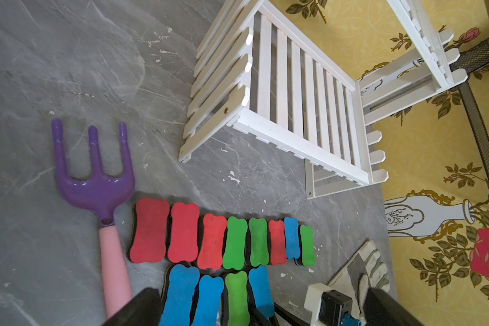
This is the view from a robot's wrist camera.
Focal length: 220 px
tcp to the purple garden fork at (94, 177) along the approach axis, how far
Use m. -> 0.161 meters
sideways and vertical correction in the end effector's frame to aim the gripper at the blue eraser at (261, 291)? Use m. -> 0.004 meters right, then 0.210 meters down
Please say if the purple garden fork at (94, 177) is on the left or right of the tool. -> left
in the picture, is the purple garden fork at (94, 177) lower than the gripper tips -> no
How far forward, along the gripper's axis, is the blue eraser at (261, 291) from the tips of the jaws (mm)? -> 163 millimeters
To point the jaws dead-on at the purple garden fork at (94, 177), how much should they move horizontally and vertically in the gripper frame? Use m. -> 0.189 meters left, then 0.025 meters down
